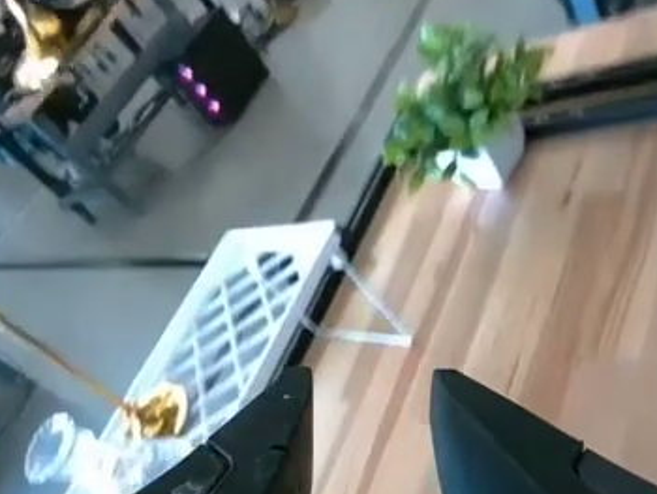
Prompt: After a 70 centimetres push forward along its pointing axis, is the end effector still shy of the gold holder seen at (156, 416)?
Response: Nope

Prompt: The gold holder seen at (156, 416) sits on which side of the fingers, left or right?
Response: Left

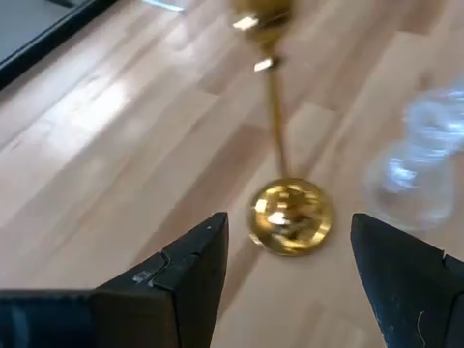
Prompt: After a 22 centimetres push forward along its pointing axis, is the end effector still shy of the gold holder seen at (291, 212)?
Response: Nope

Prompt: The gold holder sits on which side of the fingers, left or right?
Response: Right

